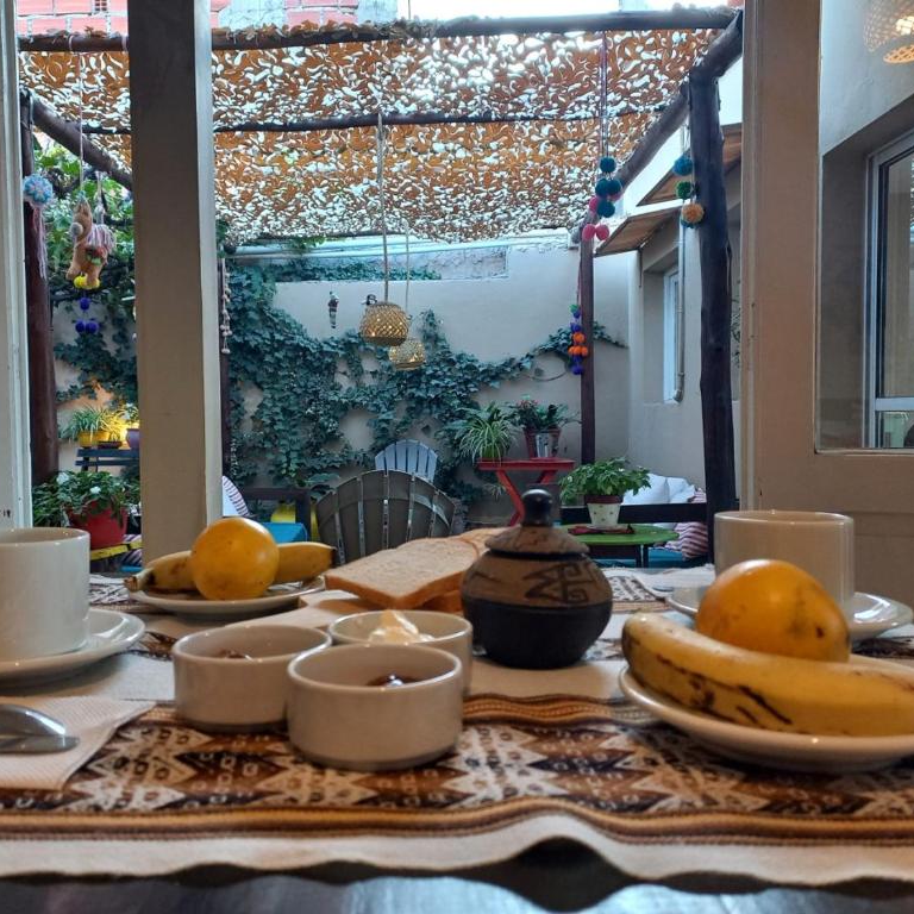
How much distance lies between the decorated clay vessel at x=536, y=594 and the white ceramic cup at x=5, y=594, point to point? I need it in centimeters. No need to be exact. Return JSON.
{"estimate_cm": 31}
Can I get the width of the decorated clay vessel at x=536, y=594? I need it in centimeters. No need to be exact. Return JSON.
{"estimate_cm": 9}
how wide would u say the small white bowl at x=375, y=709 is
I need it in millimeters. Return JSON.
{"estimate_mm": 79}
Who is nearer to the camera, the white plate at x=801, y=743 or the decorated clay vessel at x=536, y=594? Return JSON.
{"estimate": "white plate"}
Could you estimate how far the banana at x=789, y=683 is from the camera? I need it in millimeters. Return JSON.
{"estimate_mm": 434}
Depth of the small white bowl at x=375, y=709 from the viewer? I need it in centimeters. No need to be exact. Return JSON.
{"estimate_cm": 43}
